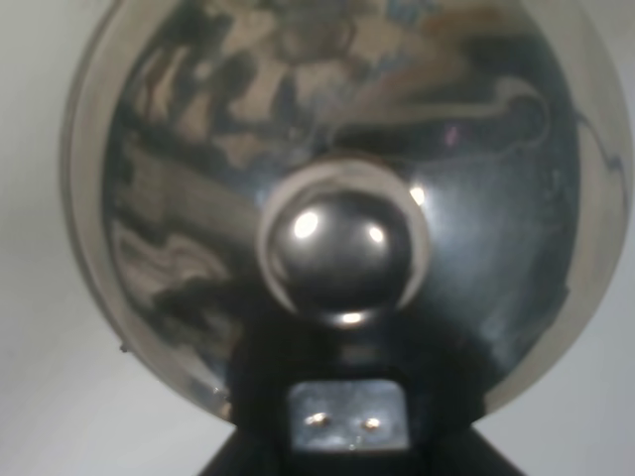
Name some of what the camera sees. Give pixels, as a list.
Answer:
- stainless steel teapot (336, 178)

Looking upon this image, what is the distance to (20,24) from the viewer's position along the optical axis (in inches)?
6.08

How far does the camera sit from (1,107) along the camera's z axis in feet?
0.521

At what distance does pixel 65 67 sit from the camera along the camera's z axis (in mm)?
168
